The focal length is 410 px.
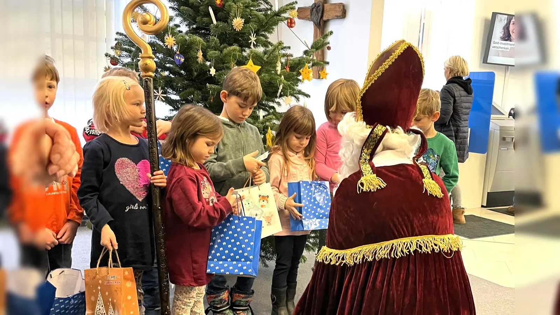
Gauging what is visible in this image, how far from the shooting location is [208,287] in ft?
6.66

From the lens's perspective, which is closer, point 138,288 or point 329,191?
point 138,288

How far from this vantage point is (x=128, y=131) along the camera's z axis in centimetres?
164

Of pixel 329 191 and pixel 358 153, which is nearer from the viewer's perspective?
pixel 358 153

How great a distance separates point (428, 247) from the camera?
118 cm

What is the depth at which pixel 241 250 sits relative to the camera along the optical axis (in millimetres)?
1703

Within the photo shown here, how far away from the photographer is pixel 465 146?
4.30 meters

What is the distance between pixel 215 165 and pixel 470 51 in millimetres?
4164

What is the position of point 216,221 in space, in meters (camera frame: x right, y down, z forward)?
(-0.25, 0.25, 1.64)

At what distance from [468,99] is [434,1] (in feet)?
4.54

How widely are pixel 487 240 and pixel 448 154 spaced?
162 centimetres

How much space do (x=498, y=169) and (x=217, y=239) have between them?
4.26m

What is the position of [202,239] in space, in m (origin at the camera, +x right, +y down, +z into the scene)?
(-0.32, 0.34, 1.69)

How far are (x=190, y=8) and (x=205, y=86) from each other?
445mm

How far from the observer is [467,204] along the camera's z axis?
492 centimetres

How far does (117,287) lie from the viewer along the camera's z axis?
1.38m

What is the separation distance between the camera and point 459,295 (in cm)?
119

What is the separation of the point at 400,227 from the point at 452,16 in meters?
4.41

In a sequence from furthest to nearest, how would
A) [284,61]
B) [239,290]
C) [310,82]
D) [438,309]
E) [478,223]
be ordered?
[310,82] > [478,223] > [284,61] > [239,290] > [438,309]

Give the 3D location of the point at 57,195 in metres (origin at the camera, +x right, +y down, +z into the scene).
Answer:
(-0.91, 0.15, 1.69)

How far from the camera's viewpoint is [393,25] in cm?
460

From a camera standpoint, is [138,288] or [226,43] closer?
[138,288]

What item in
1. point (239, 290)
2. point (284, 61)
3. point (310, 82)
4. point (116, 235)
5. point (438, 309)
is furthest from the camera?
point (310, 82)
